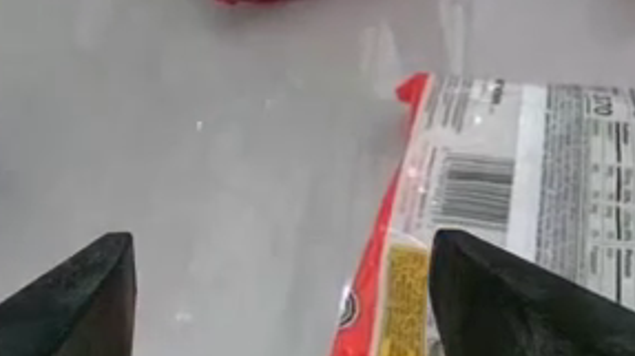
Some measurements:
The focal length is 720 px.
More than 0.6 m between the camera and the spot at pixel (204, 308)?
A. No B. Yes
A.
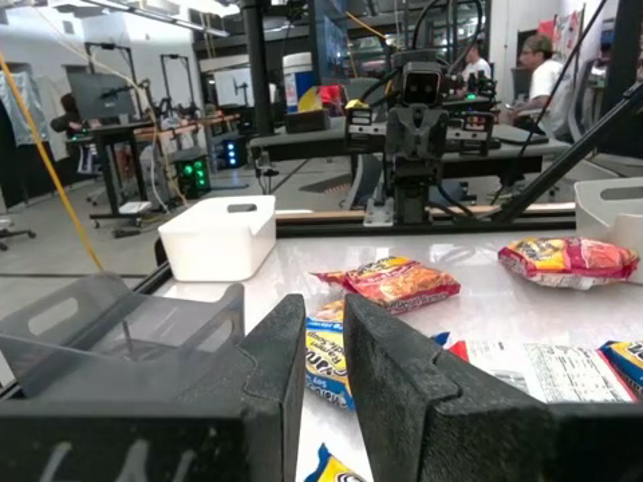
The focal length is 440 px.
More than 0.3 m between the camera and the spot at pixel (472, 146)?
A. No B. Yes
B.
